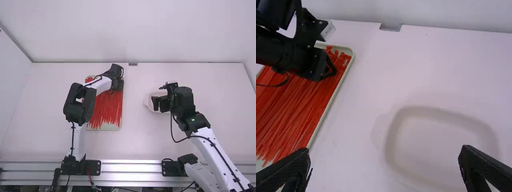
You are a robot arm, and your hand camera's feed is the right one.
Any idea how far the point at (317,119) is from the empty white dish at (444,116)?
Straight-line distance, the point at (317,119) to the empty white dish at (444,116): 271 millimetres.
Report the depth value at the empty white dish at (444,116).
The empty white dish at (444,116) appears at a camera distance of 305 millimetres.
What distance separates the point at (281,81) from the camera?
Measured from the camera, the point at (281,81) is 419 millimetres away.
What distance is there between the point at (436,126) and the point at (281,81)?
The Euclidean distance from the point at (436,126) to the point at (281,81) measures 409 millimetres.
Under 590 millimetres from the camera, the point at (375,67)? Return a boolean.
True
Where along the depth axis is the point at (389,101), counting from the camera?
The point at (389,101) has a depth from the camera of 358 millimetres.
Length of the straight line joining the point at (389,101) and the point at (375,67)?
Measured in 3D, the distance from the point at (389,101) to the point at (375,67) is 105 millimetres.
